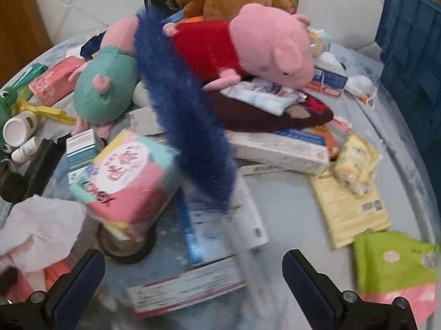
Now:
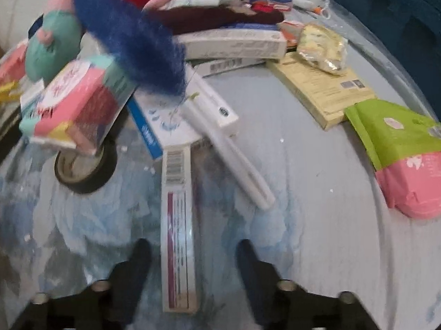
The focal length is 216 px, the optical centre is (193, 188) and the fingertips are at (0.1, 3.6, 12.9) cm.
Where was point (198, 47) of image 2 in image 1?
[250, 151]
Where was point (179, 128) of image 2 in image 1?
[218, 239]
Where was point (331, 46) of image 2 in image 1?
[366, 166]
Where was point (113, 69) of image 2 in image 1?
[170, 169]
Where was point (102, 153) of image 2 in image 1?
[145, 239]
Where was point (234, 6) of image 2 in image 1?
[292, 107]
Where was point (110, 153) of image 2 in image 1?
[151, 236]
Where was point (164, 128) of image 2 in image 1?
[205, 236]
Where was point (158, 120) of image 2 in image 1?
[201, 226]
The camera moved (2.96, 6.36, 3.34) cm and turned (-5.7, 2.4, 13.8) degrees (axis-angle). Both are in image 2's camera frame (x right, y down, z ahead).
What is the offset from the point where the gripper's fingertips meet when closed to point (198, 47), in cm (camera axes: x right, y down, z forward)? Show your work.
Match in image 1: (250, 151)
Lens distortion: too large to triangulate
Estimated depth ≈ 16.9 cm
Right of the camera ≈ 0.5 cm
Down from the camera ≈ -13.1 cm
Offset = (right, down, depth) - fingertips = (0.5, -13.1, 16.9) - (0.1, 3.6, 12.9) = (0.4, -16.7, 4.0) cm
Between the fingers? no
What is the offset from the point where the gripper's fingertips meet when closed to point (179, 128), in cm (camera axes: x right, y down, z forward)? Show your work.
Match in image 1: (218, 239)
Lens distortion: small
Corrected for the turn = (218, 239) rotated by (5.7, -2.4, -13.8) degrees = (217, 211)
Parallax in y = 211 - 128 = 83 px
Pixels from centre = 211 - 188 = 23 px
Depth = (focal length * move down - pixels from centre * move ahead) / parallax = (216 * 6.36 - 23 * 3.34) / 83 = (1373.76 - 76.82) / 83 = 1296.94 / 83 = 15.6 cm
Right of the camera ≈ -1.0 cm
Down from the camera ≈ -4.5 cm
Offset = (right, down, depth) - fingertips = (-1.0, -4.5, 15.6) - (0.1, 3.6, 12.9) = (-1.1, -8.1, 2.7) cm
Between the fingers? no
